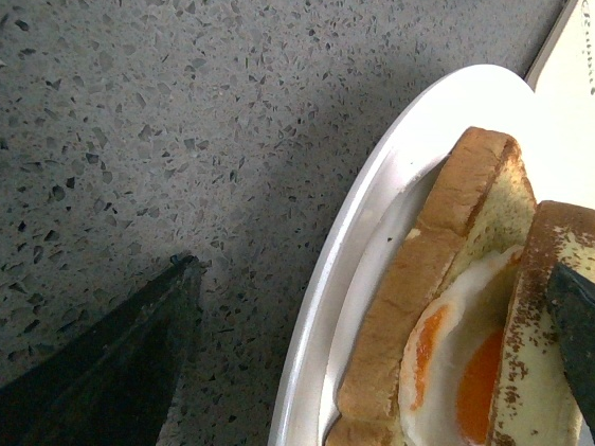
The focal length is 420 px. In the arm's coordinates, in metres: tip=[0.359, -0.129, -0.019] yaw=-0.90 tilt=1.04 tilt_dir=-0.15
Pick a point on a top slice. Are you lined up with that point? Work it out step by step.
Top slice: at (547, 299)
Spot straight below the gripper: (279, 278)
Gap right in the picture ≈ 0.028 m
Gap up in the picture ≈ -0.002 m
Picture right, in the arm's axes = (cos(yaw), sin(yaw)) = (cos(-0.90), sin(-0.90)) = (0.622, -0.783)
Picture up, in the arm's axes = (-sin(yaw), cos(yaw)) = (0.783, 0.622)
Move = gap right · picture right + gap up · picture up = 0.028 · (0.622, -0.783) + (-0.002) · (0.783, 0.622) = (0.016, -0.023) m
New position = tip + move = (0.359, -0.129) + (0.016, -0.023) = (0.375, -0.152) m
Distance to move = √(0.016² + (-0.023)²) = 0.028 m
Lined up (within 0.02 m)? 0.028 ≥ 0.02, so no
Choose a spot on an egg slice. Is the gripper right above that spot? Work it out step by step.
Egg slice: at (424, 355)
Spot straight below the gripper: (279, 278)
Gap right in the picture ≈ 0.030 m
Gap up in the picture ≈ -0.021 m
Picture right, in the arm's axes = (cos(yaw), sin(yaw)) = (cos(-0.90), sin(-0.90)) = (0.622, -0.783)
Picture up, in the arm's axes = (-sin(yaw), cos(yaw)) = (0.783, 0.622)
Move = gap right · picture right + gap up · picture up = 0.030 · (0.622, -0.783) + (-0.021) · (0.783, 0.622) = (0.002, -0.037) m
New position = tip + move = (0.359, -0.129) + (0.002, -0.037) = (0.361, -0.166) m
Distance to move = √(0.002² + (-0.037)²) = 0.037 m
Lined up (within 0.02 m)? 0.037 ≥ 0.02, so no
